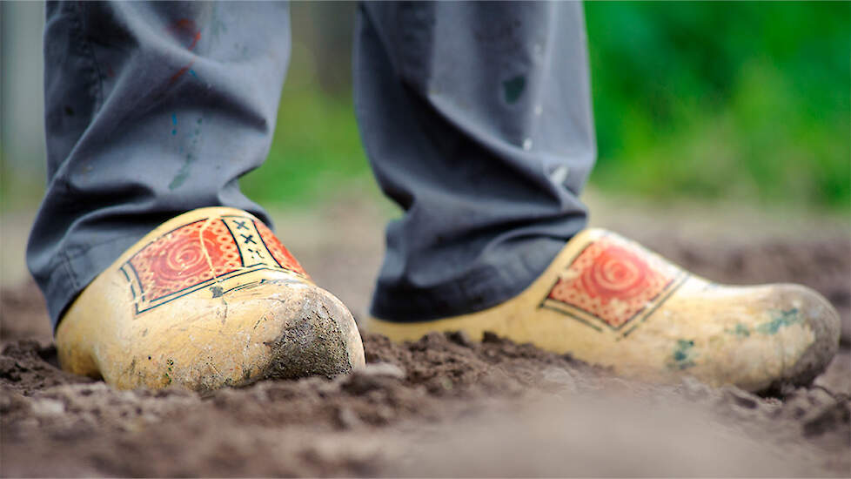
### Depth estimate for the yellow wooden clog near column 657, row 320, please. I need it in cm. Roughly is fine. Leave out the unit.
74

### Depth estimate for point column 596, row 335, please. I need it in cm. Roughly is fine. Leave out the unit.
75

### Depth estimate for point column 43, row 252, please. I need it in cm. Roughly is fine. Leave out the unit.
72

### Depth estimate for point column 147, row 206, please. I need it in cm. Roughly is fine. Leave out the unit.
69

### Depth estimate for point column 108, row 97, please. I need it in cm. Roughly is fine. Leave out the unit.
70

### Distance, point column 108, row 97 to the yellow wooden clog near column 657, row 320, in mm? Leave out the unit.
348

